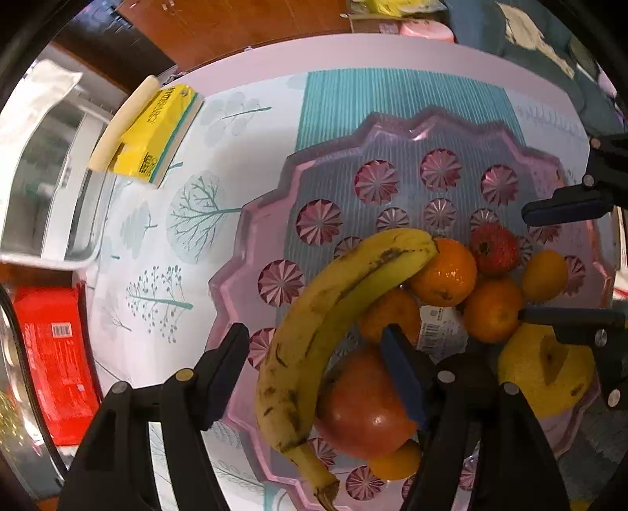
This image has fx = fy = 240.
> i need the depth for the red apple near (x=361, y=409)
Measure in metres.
About 0.099 m from the camera.
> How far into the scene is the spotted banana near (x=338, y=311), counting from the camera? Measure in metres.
I'd estimate 0.122 m.
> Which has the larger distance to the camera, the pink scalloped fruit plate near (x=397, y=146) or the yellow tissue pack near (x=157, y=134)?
The yellow tissue pack is deeper.
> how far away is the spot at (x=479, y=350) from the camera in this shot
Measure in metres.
It's about 0.137 m away.
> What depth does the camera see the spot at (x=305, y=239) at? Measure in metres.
Around 0.143 m.
